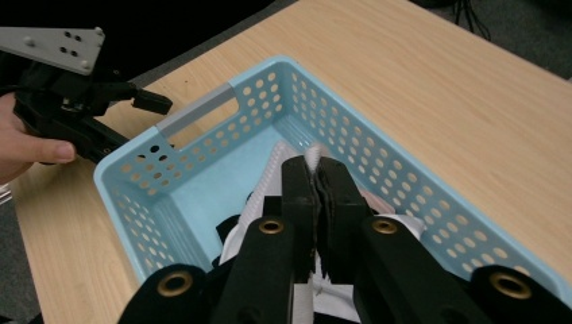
1. How far from the camera would you say the spot at pixel (513, 35) is, in mm? Answer in a sentence.
From the lens, the spot at pixel (513, 35) is about 1265 millimeters away.
2. How far off is the spot at pixel (19, 218) from the spot at pixel (96, 84), in mm? Answer in a sentence.
The vector from the spot at pixel (96, 84) to the spot at pixel (19, 218) has a length of 178 millimeters.
3. is the camera less than 200 millimeters away from the spot at pixel (494, 73)
No.
4. Find the distance between the spot at pixel (96, 84) and the camera. (in mm) Answer in a sentence.
The depth of the spot at pixel (96, 84) is 299 millimeters.
5. how far away is the spot at pixel (389, 50) from the camera in this shot
(in mm) Answer in a sentence.
The picture puts the spot at pixel (389, 50) at a depth of 399 millimeters.
